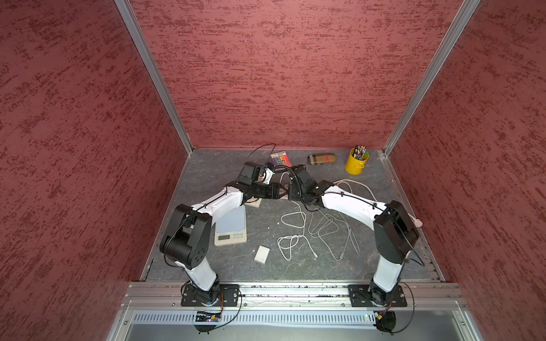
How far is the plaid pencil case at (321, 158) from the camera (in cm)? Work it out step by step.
Actual size ≈ 17.6 cm
Opposite edges: (306, 160), (336, 157)
Size in pixels = √((336 − 306)² + (160 − 157)²) = 30 px
Focal length ≈ 210 px
Distance = focal length × actual size ÷ size in pixels = 210 × 17.6 ÷ 30 = 123.2 cm
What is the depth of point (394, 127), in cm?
114.0
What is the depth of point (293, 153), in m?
1.22
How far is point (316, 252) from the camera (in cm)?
85.4
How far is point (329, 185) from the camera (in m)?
0.66
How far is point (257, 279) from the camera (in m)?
0.79
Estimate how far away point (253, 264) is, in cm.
82.4
